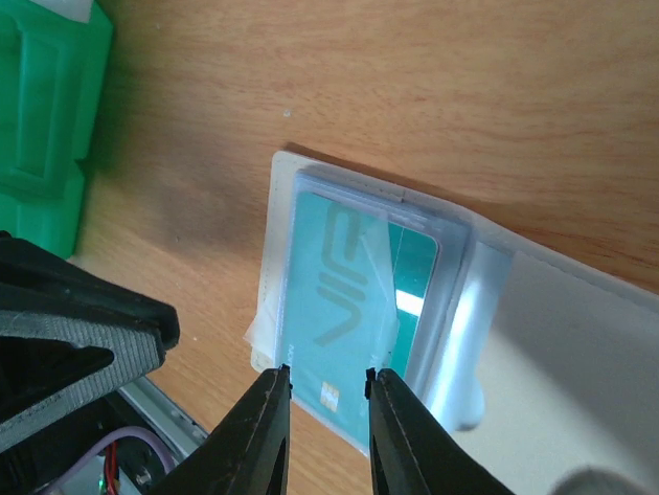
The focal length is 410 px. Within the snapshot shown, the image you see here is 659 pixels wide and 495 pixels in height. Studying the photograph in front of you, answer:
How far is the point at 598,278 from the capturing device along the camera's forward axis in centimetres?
10.3

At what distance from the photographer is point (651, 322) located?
3.85 inches

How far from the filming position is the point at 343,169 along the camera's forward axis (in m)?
0.146

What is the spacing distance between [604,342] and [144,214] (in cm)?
24.2

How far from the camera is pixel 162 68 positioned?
207 mm

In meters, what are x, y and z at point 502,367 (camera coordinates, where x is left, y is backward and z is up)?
(-0.052, -0.124, -0.036)

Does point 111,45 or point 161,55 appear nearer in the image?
point 161,55

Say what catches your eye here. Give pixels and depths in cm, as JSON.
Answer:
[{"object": "teal card", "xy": [350, 278], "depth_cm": 13.7}, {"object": "green tray", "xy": [37, 111], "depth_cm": 22.3}, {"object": "holder", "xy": [275, 237], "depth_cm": 17.8}]

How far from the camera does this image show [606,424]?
109 millimetres

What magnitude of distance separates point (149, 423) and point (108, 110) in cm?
23.2

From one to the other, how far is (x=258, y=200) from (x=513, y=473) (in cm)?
13.8

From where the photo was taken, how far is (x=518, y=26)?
0.333ft

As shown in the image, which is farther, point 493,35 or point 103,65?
point 103,65

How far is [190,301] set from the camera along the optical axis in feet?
0.789

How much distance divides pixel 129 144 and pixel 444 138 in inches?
7.99

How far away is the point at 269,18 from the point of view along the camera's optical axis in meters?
0.154

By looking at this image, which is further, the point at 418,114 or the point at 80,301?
the point at 80,301

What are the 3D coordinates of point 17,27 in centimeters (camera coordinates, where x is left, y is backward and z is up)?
(14.9, -19.2, 10.5)
